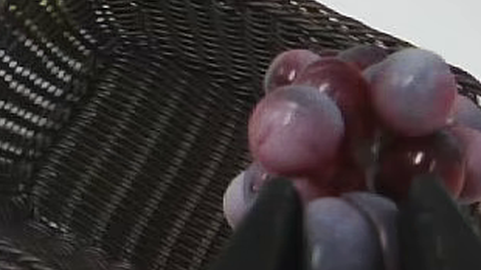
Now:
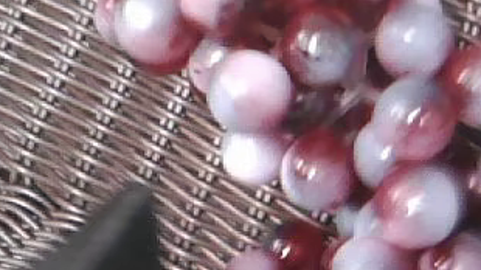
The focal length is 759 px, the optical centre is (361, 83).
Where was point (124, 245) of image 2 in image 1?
on the gripper
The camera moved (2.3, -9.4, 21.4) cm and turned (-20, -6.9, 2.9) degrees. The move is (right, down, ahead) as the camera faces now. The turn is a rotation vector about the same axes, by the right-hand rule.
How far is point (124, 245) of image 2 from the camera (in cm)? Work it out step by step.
Same point in image 1: it moves with the camera, so can't triangulate
Depth by eye ≈ 11.0 cm
